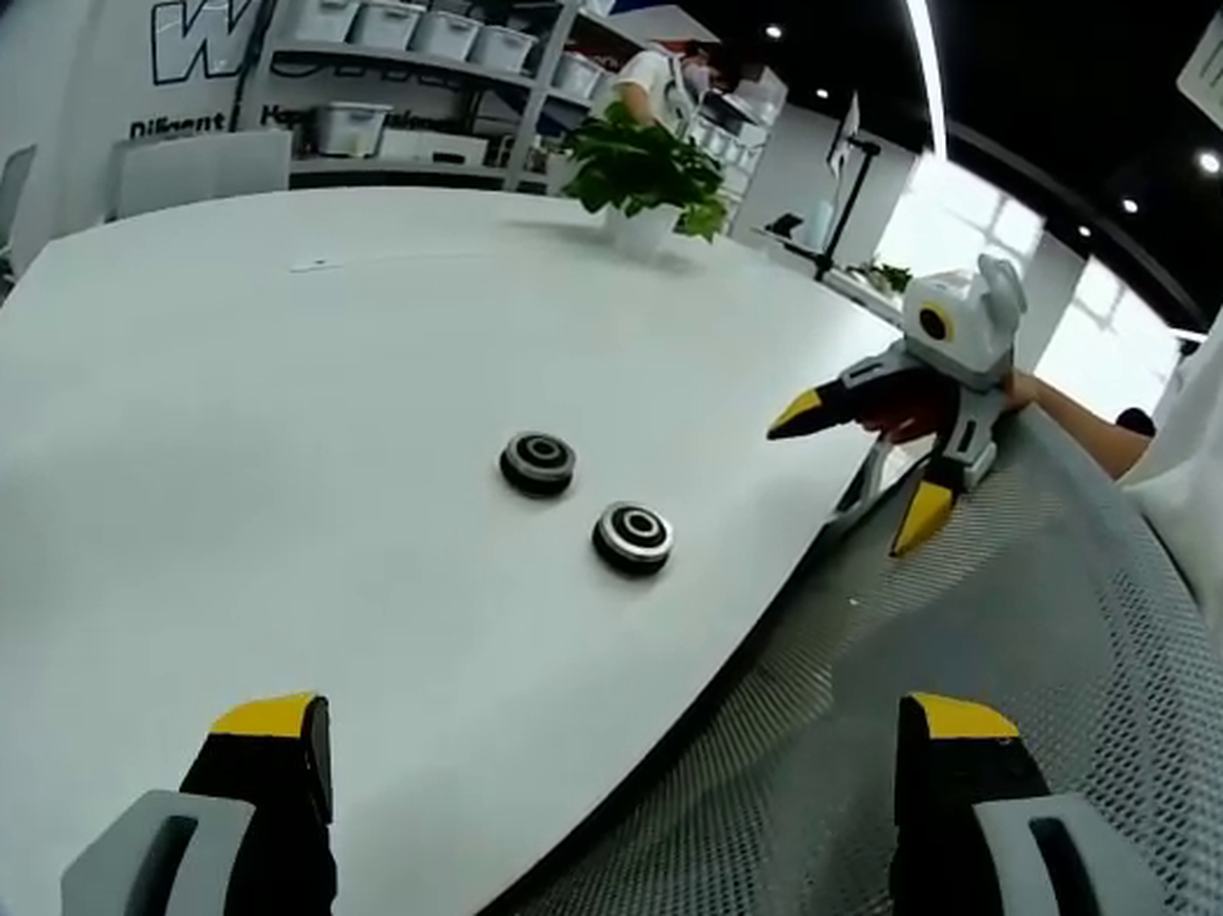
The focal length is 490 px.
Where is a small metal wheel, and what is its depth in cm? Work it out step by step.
Position in the image: (632, 534)
Endpoints: (599, 522), (668, 556)
Size in pixels = √((668 - 599)² + (556 - 522)²) = 77 px
Actual size ≈ 4.1 cm
Depth = focal length · actual size / size in pixels = 490 · 4.1 / 77 = 26.1 cm
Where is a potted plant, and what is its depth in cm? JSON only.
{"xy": [653, 185], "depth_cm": 81.4}
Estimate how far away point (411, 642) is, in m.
0.186
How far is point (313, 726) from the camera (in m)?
0.082
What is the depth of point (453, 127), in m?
2.174
